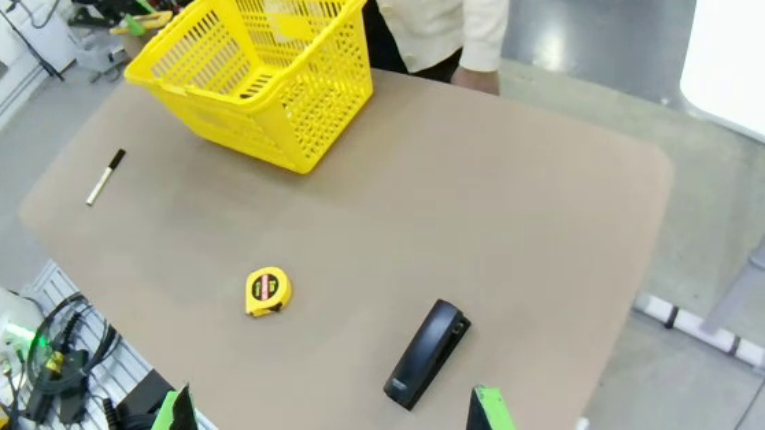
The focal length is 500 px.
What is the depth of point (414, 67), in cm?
90.7
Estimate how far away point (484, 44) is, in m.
0.764
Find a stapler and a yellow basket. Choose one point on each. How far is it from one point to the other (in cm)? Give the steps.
Stapler: at (446, 325), depth ≈ 48.9 cm
Yellow basket: at (261, 65), depth ≈ 90.6 cm
Difference across the image ≈ 49.2 cm
Depth difference = 90.6 - 48.9 = 41.7 cm
Distance = sqrt(difference across the image^2 + depth difference^2) = sqrt(49.2^2 + 41.7^2) = 64.5 cm
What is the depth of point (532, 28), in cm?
206.5
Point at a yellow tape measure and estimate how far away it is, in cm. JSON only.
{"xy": [269, 291], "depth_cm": 62.9}
